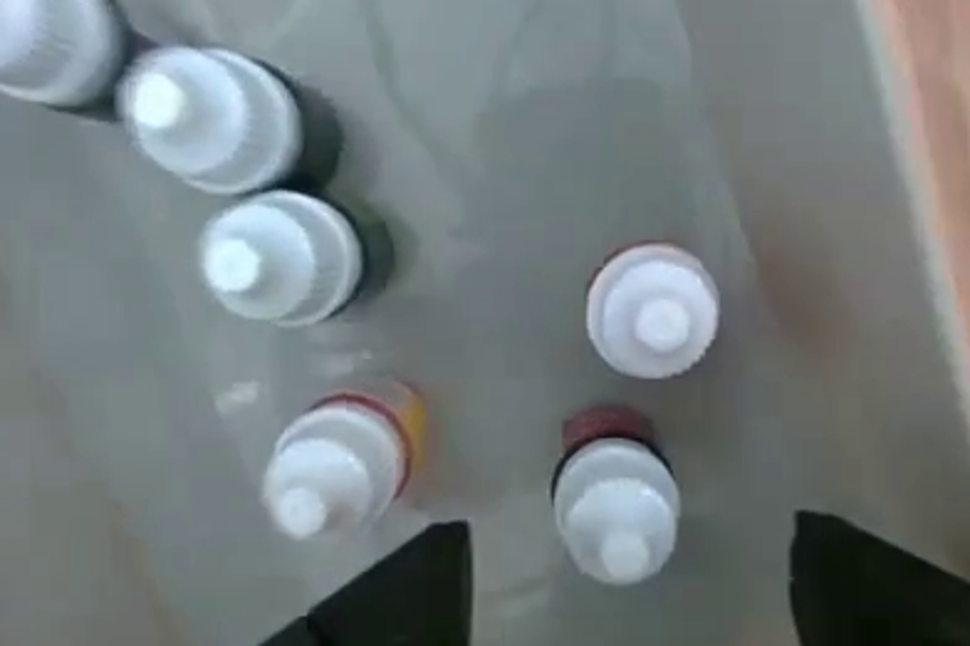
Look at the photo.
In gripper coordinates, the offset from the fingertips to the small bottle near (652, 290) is 0.1 inches right, 1.3 inches up and 0.3 inches forward.
